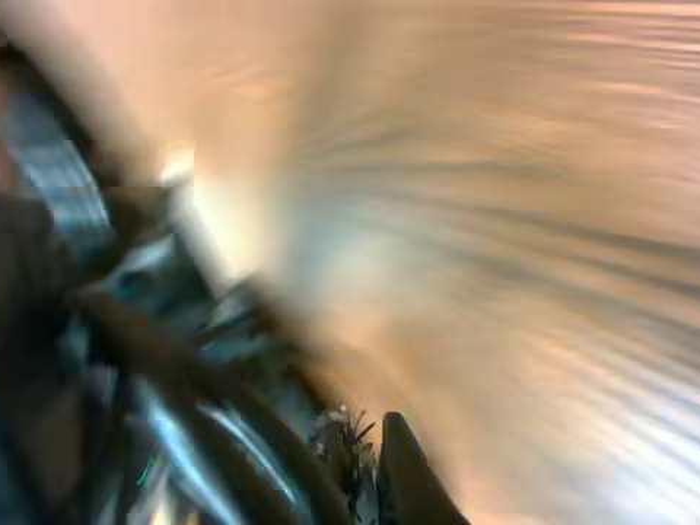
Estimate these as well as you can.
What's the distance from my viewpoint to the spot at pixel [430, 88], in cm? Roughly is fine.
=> 22 cm
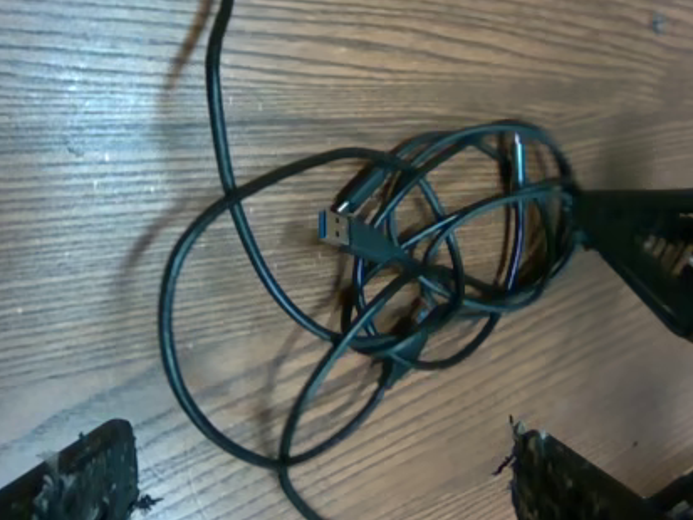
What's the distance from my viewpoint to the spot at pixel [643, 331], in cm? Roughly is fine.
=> 40 cm
